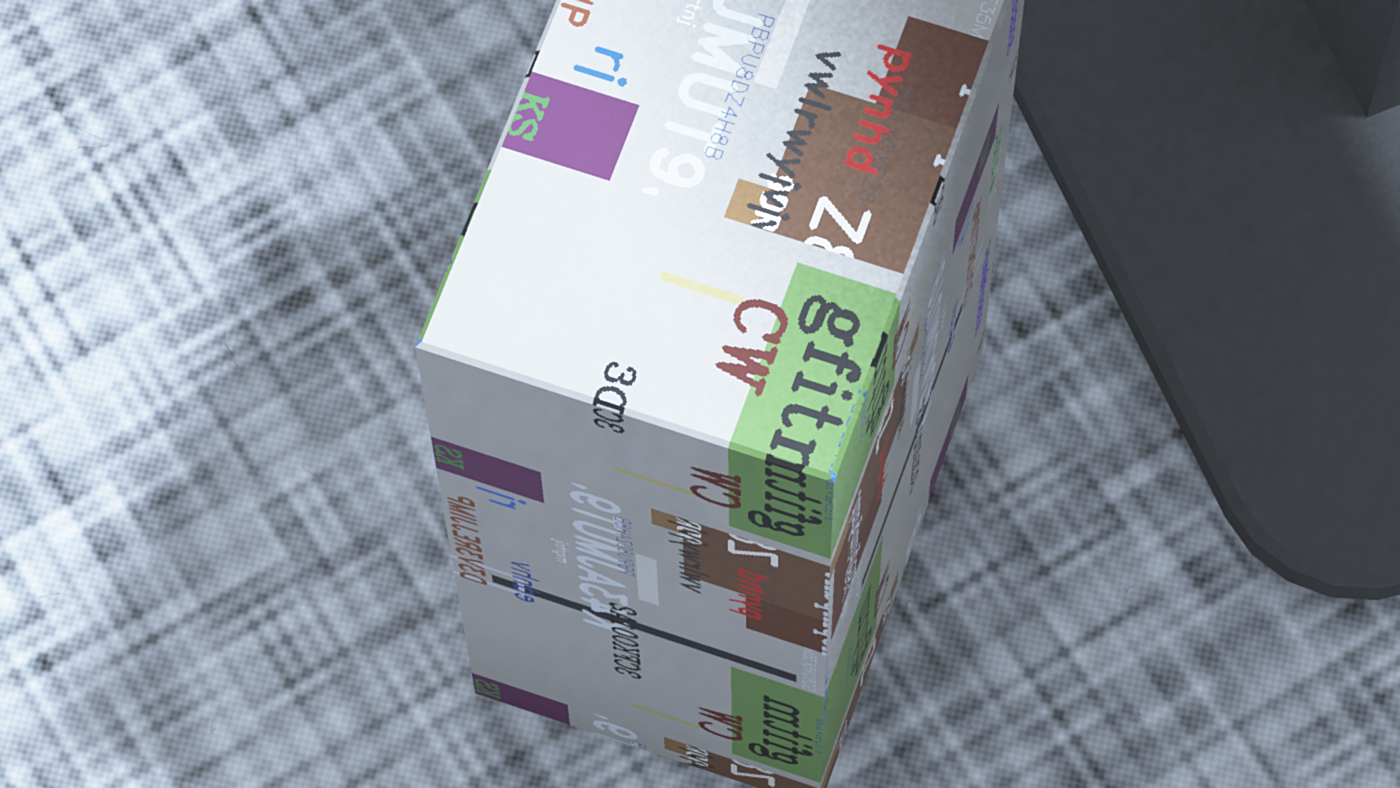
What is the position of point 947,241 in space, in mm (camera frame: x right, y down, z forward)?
(38, -23, 700)

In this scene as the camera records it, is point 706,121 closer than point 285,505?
Yes

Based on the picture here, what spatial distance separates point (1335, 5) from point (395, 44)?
0.17m

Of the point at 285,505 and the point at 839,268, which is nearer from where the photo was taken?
the point at 839,268

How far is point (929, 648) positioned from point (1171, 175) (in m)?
0.10

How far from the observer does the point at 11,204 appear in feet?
2.75

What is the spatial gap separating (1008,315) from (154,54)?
0.16 meters

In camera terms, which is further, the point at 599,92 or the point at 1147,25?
the point at 1147,25

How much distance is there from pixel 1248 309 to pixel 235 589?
185 mm

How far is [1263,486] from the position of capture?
2.639 ft

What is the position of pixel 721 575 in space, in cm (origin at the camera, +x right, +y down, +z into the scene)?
(0.3, 2.8, 70.2)

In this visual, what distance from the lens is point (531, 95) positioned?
2.207 ft

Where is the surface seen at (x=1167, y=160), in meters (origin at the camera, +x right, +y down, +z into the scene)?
(0.084, -0.042, 0.828)

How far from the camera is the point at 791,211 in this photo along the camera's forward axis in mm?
665

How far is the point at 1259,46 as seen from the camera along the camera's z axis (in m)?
0.84

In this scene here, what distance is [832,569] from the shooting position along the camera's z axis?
68.6cm

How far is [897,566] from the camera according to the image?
79.3cm

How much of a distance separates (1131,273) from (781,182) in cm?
16.6

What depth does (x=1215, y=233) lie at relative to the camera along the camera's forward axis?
0.82 m

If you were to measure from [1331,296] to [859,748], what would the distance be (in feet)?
0.38

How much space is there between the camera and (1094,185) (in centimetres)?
82.7
